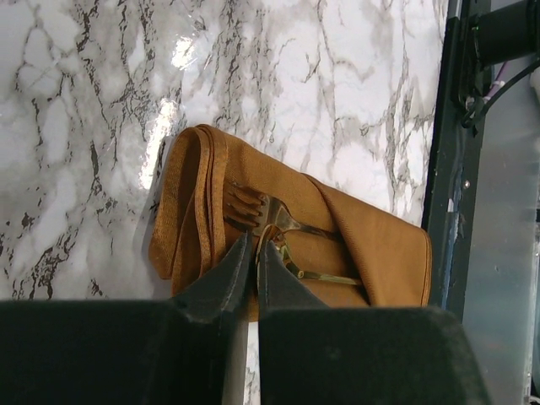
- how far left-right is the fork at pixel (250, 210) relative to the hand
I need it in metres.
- 0.005 m to the left
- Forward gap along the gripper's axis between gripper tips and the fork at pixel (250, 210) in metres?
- 0.026 m
